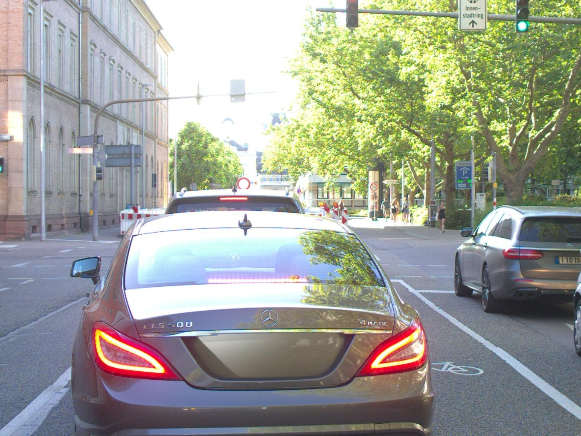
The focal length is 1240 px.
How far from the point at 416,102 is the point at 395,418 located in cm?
6061

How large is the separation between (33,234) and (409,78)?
1066 inches

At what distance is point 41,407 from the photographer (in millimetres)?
9318

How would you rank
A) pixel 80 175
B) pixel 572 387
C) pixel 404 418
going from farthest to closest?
pixel 80 175
pixel 572 387
pixel 404 418

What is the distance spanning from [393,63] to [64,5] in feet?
70.2

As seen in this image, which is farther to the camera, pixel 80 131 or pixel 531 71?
pixel 80 131

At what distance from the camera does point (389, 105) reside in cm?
6717

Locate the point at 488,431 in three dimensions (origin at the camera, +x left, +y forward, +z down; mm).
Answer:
(-1309, 8229, 1401)

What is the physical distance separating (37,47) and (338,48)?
29.6m

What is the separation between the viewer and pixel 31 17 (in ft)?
145

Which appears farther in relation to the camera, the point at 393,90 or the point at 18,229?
the point at 393,90

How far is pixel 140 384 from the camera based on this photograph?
18.7 ft

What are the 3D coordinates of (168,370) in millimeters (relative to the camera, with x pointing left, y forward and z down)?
(557, 5688, 691)

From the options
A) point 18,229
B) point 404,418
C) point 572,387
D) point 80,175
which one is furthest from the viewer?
point 80,175

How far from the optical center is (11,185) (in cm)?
4433

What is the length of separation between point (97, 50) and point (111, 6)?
496 cm

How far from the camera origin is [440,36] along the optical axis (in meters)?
49.1

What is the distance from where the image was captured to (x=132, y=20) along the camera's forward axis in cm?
6912

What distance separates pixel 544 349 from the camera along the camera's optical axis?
1290 centimetres

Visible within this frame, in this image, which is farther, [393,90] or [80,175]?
[393,90]

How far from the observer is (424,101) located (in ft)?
217

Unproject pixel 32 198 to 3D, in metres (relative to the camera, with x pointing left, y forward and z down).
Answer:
(9.17, 44.34, -0.69)

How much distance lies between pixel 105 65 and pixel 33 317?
4407 cm
